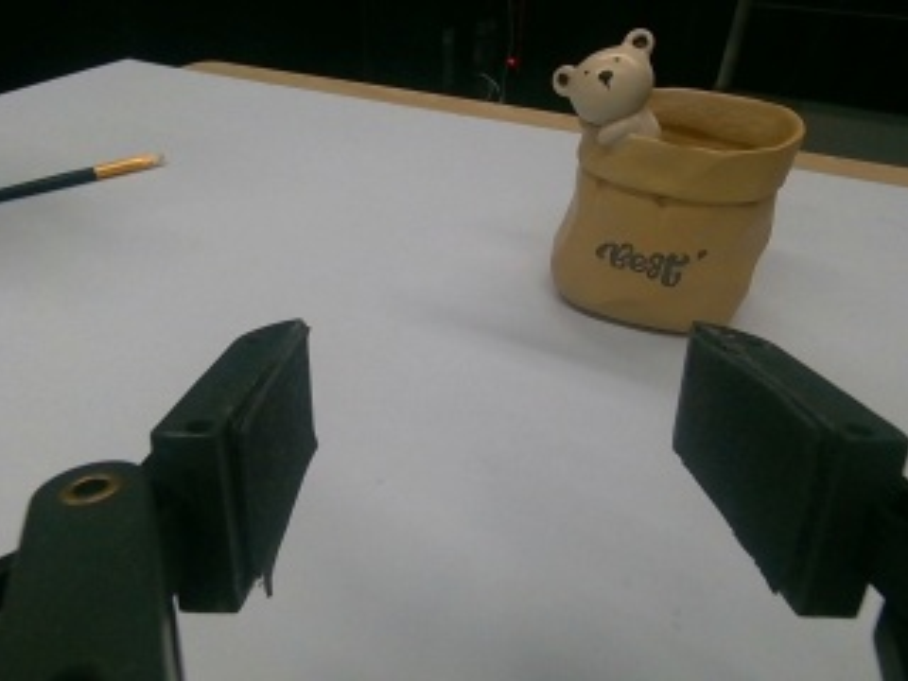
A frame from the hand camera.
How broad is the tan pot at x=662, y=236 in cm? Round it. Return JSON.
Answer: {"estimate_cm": 7}
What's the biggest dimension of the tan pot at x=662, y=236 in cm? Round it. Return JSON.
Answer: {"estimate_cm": 10}
